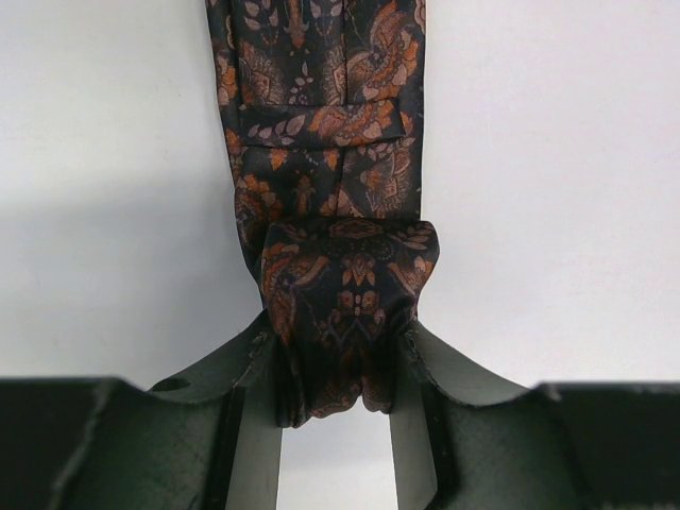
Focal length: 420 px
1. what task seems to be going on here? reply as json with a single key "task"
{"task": "folding or handling a piece of patterned fabric"}
2. Does the camera see the surface at (649,306) at a greater distance than the surface at (343,305)? Reply YES or NO.
YES
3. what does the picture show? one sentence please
two dark grey gripper jaws hold the bunched end of a black cloth with an orange and brown floral paisley print, lying on a plain white surface.
4. Distance of the surface at (287,210) from the lens? (in centimeters) Tell me briefly.
13.8 cm.
5. How far does the surface at (359,85) lie from the point of view of this shot? (in centimeters) Tell me briefly.
It's 12.6 cm away.
6. Could you estimate how far the point near (345,308) is from the camera? (in centimeters) Tell me briefly.
Depth: 11.2 cm.
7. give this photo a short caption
gripper pinching dark patterned cloth
